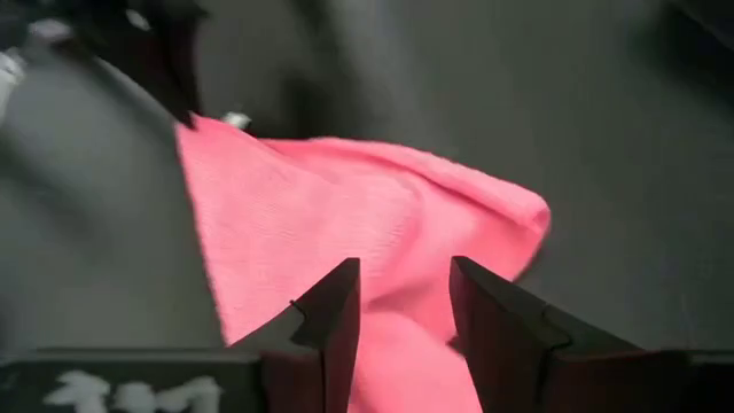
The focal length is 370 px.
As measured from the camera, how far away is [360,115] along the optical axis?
26.8 cm

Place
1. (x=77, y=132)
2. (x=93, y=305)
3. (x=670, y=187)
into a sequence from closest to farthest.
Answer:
(x=670, y=187), (x=93, y=305), (x=77, y=132)

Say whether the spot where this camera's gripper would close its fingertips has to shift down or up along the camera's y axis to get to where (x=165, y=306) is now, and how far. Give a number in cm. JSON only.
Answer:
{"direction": "down", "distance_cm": 4.7}

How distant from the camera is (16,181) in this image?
0.360m

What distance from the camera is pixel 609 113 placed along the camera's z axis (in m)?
0.214

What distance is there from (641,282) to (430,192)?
11.2cm

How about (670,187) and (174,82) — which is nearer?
(670,187)

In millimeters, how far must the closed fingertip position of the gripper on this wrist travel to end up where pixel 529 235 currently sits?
111

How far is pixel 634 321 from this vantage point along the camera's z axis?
0.169 metres

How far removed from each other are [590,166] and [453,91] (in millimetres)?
99

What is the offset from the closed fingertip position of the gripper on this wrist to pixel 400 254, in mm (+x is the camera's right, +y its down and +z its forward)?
(7, 6, 95)

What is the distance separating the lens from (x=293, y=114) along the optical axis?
0.949ft

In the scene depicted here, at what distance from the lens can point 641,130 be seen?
0.671 feet

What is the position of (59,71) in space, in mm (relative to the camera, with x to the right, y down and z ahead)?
(-366, -163, 435)

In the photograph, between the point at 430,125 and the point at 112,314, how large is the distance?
256 mm

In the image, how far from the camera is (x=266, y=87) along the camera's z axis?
312 mm

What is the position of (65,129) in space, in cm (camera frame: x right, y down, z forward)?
(-31.0, -8.2, 37.6)

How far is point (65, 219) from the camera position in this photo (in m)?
0.315

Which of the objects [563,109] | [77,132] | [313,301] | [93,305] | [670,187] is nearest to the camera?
[313,301]

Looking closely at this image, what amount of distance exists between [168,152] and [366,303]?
22.8 centimetres

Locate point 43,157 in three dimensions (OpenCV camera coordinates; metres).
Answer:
(-0.323, -0.051, 0.365)

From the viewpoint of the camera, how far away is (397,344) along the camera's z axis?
18.9 centimetres

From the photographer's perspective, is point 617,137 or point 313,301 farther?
point 617,137

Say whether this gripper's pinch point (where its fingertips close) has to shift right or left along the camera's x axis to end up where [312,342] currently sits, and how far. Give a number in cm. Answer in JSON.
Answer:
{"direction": "left", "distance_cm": 1.9}

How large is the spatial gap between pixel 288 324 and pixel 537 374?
43 millimetres

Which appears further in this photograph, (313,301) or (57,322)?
(57,322)

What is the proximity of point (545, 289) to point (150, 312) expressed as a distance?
0.808 ft
